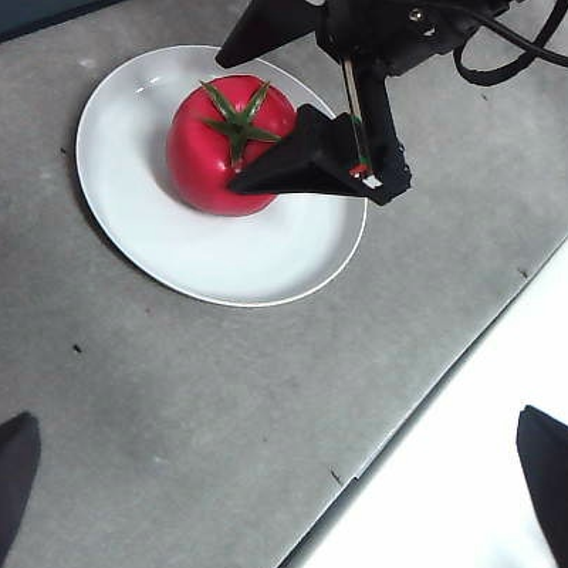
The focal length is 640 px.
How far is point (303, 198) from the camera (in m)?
0.432
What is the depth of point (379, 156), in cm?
33.4
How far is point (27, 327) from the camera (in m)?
0.337
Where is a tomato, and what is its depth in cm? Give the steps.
Pixel: (230, 121)
Edges: (208, 212), (246, 75)
Apparent span = sqrt((246 - 208)^2 + (212 - 75)^2) = 142 px
Actual span: about 8.3 cm
Depth = focal length * actual span / apparent span = 640 * 8.3 / 142 = 37.4 cm
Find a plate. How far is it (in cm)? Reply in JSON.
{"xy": [267, 257], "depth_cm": 40.4}
